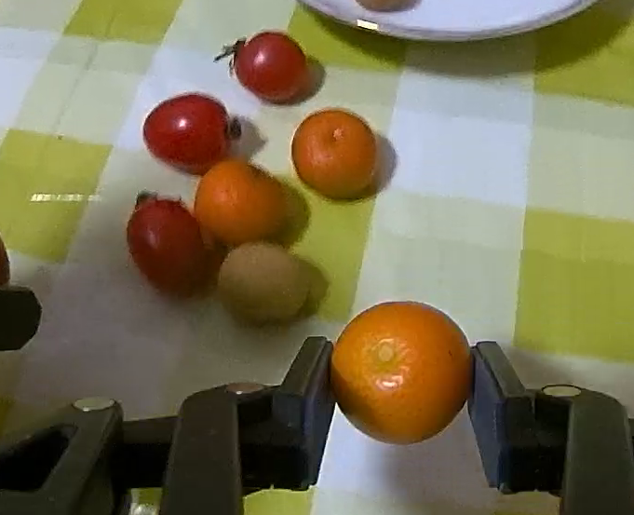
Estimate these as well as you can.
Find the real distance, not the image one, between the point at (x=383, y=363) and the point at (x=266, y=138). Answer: 0.168 meters
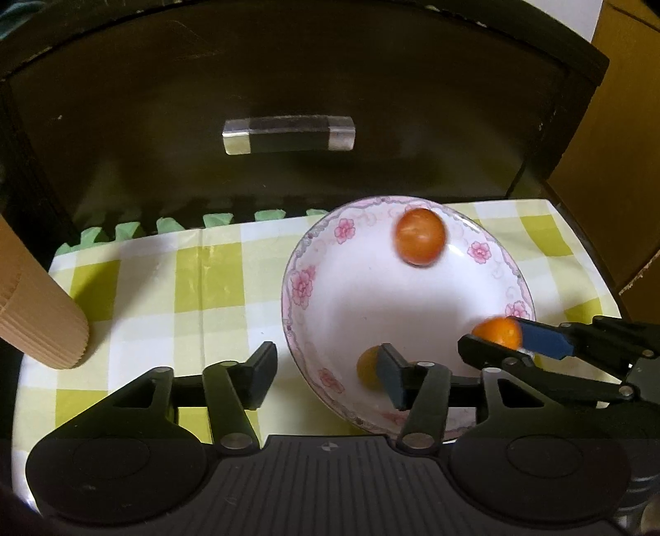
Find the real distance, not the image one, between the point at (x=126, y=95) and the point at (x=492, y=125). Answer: 0.282 meters
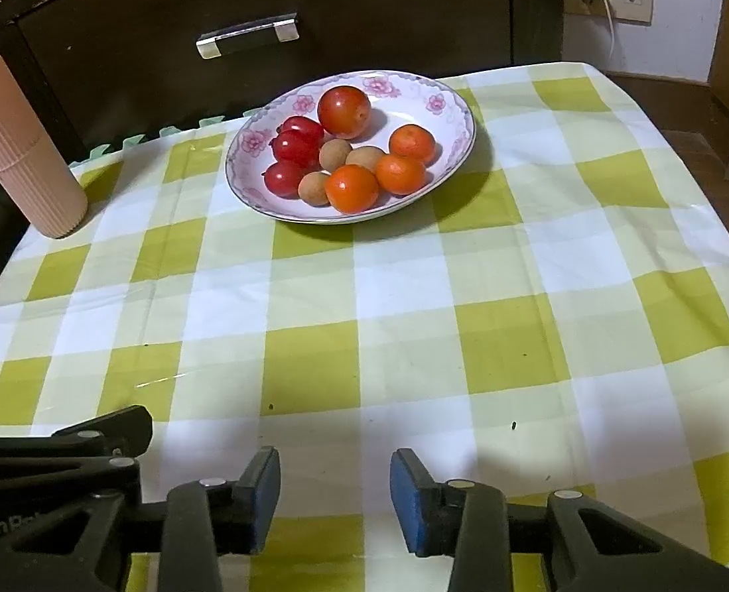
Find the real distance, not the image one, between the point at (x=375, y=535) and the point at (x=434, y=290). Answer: 0.144 meters
